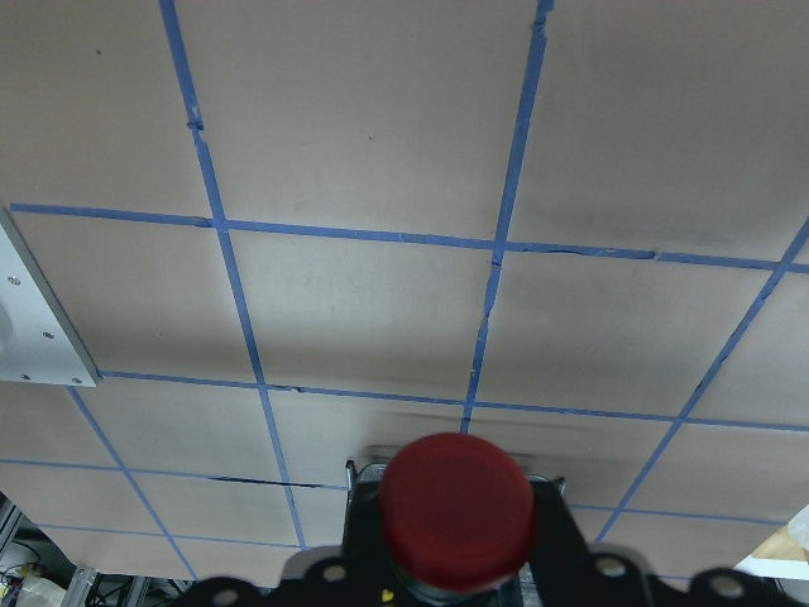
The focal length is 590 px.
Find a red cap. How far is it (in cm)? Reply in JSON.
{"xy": [456, 498], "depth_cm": 13.6}
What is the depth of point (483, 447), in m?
0.148
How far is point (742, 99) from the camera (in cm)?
39.1
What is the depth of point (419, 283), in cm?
53.7
